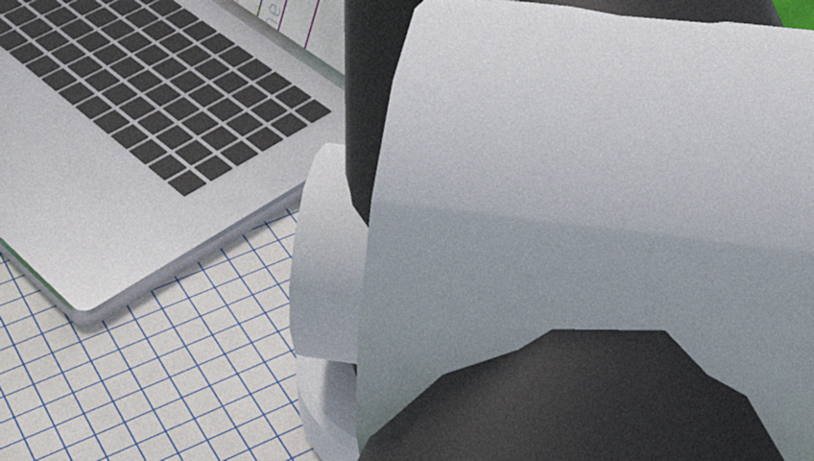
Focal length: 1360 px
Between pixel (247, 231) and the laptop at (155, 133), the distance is 10 centimetres.
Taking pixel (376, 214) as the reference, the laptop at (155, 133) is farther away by 59 centimetres.
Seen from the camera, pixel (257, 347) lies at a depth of 71 centimetres.
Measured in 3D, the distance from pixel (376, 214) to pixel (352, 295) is 35 centimetres.
